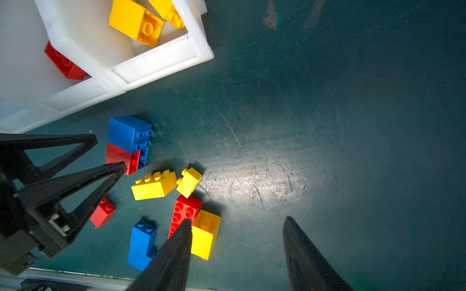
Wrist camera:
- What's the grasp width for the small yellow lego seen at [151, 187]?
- About 2.9 centimetres
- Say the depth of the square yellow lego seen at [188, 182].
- About 21.7 centimetres
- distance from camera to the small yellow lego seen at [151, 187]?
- About 21.2 centimetres
